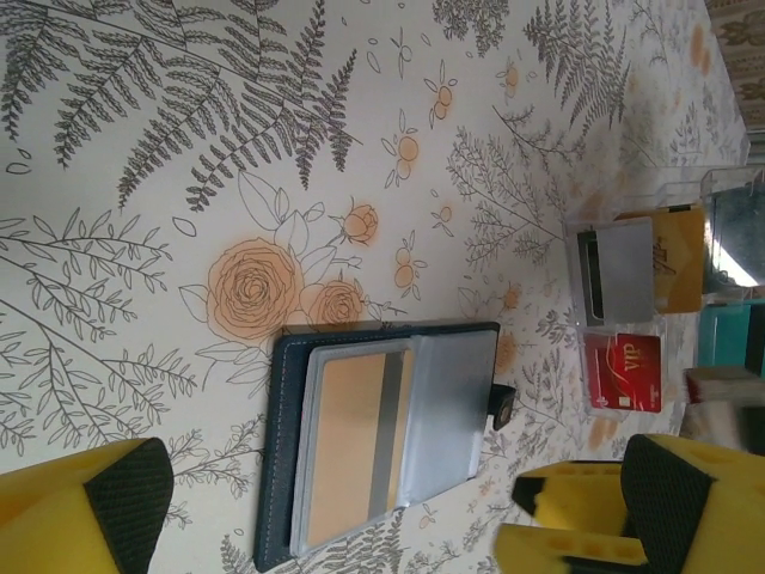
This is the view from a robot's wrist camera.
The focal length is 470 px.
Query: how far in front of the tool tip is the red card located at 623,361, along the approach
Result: 25.3 cm
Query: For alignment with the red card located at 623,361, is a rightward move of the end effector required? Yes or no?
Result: Yes
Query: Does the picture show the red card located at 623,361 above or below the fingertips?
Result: Above
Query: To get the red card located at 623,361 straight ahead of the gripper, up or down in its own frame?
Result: Down
